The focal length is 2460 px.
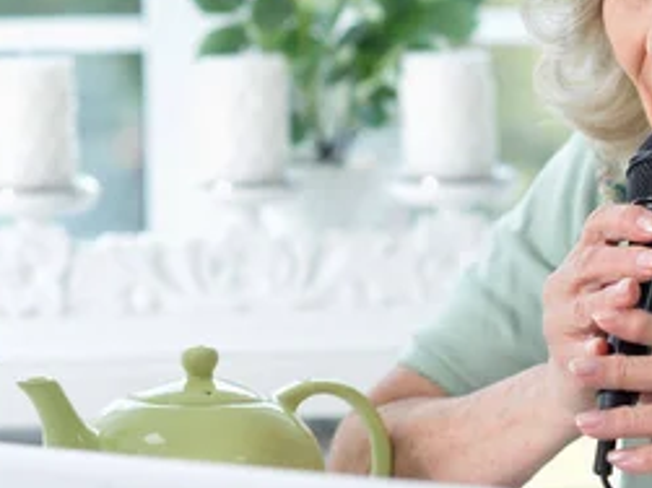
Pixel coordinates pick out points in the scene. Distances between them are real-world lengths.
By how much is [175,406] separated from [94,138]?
2.31m

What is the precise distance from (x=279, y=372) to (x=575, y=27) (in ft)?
3.28

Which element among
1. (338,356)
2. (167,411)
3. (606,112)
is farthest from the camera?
(338,356)

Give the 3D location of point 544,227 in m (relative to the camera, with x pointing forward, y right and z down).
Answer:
(2.16, 0.19, -0.01)

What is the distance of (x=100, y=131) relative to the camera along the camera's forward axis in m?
3.97

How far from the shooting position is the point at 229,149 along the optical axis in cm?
311

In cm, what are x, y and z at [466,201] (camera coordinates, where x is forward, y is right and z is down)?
(309, 18, -5)

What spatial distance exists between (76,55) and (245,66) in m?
0.91

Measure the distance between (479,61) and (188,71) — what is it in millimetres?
926

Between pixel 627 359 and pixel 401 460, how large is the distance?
0.44 metres

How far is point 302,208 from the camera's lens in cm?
324

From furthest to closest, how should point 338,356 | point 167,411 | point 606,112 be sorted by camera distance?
point 338,356 → point 606,112 → point 167,411

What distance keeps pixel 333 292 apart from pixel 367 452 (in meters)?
0.98

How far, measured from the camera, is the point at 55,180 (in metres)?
3.04

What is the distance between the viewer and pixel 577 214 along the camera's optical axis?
215 cm

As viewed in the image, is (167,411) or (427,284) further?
(427,284)

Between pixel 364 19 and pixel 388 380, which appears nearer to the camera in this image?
pixel 388 380

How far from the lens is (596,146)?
2.14 meters

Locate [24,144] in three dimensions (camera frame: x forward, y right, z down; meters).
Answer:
(3.01, -0.37, -0.12)

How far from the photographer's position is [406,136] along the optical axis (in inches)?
122

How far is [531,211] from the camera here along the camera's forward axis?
2181 millimetres

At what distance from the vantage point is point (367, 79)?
10.8ft
